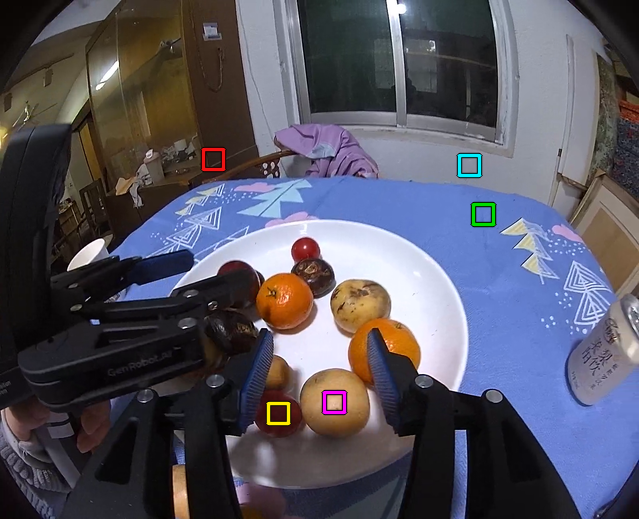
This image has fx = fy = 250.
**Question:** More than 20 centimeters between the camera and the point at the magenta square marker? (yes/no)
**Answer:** No.

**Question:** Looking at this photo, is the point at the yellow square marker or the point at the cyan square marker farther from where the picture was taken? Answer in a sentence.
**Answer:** The farther one is the point at the cyan square marker.

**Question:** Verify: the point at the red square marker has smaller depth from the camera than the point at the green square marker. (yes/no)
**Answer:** No.

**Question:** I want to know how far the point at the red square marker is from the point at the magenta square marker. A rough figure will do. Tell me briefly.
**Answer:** approx 119 centimeters

